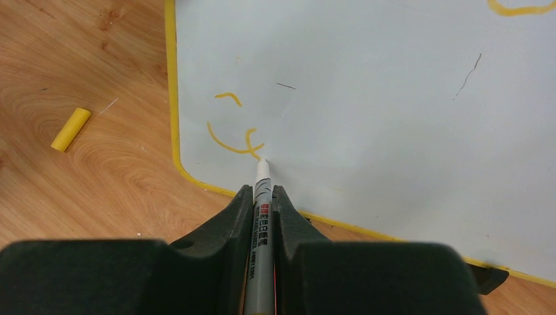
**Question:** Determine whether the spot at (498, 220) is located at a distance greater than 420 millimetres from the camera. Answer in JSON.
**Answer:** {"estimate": false}

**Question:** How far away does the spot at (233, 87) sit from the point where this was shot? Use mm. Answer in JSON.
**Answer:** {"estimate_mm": 167}

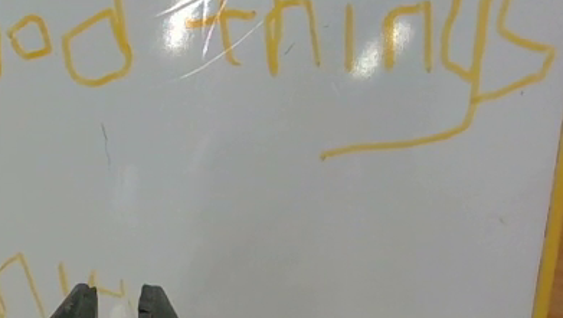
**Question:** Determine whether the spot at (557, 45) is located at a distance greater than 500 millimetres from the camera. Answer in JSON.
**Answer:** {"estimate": false}

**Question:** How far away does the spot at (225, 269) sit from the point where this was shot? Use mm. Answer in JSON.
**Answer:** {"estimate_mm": 285}

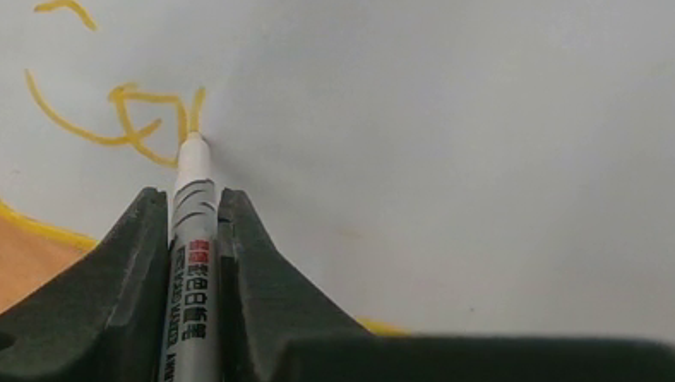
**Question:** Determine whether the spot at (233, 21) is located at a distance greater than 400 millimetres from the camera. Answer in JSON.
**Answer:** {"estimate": false}

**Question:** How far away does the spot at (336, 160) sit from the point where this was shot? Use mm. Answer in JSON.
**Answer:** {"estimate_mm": 194}

